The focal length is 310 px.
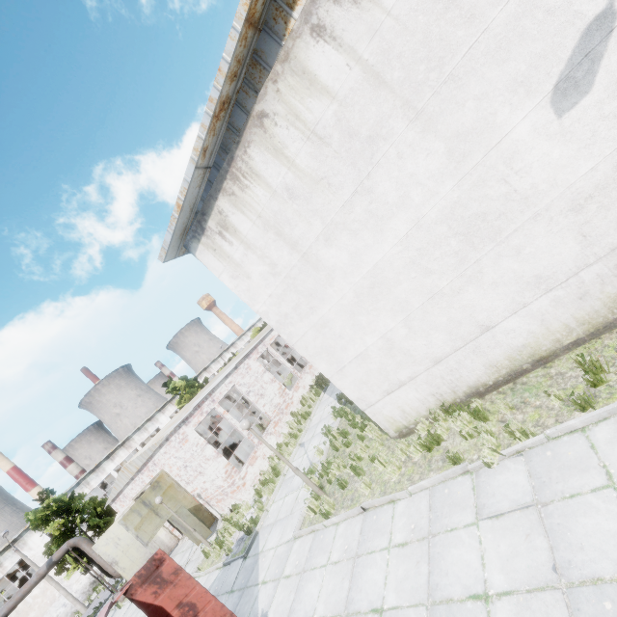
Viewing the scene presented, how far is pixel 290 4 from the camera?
17.7ft

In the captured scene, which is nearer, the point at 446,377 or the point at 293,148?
the point at 293,148

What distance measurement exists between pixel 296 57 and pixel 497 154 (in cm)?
402

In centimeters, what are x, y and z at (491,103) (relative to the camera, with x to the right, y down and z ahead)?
(297, -333, 501)

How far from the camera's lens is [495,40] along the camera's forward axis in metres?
4.70

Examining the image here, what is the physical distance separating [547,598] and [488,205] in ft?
18.6

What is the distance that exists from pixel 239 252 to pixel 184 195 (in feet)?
5.79

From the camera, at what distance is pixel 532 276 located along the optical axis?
5797 millimetres

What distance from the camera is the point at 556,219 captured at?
5324mm

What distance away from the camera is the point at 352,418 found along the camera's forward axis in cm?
1163

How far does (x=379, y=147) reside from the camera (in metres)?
5.82

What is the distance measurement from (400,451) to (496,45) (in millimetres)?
8260

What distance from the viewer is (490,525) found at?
479 cm

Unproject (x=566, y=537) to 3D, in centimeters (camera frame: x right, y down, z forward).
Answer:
(332, 294, 397)

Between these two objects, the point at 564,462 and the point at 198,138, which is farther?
the point at 198,138

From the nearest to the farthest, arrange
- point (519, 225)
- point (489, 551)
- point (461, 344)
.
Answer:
point (489, 551) < point (519, 225) < point (461, 344)

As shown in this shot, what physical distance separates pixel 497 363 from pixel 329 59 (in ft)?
22.6

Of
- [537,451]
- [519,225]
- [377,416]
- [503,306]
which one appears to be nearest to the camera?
[537,451]

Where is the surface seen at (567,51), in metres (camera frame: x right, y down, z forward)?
(3.77, -3.74, 4.49)

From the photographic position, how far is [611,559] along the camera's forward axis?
11.4 feet

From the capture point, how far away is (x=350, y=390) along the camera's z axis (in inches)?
331

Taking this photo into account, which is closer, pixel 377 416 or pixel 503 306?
pixel 503 306

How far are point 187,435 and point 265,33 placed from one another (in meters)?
15.4
